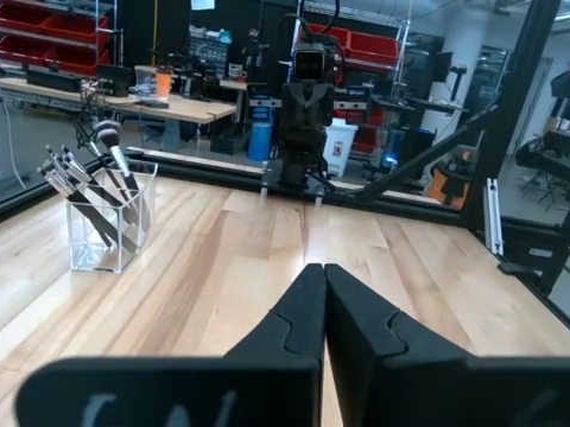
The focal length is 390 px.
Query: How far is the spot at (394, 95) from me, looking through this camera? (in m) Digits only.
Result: 3.438
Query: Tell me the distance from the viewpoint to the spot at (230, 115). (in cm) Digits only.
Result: 265.7
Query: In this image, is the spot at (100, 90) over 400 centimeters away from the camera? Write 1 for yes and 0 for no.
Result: 0
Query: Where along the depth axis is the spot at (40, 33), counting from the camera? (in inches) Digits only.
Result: 144.0
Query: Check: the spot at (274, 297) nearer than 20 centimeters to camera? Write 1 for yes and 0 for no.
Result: 0
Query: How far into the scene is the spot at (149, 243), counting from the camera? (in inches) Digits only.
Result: 20.1
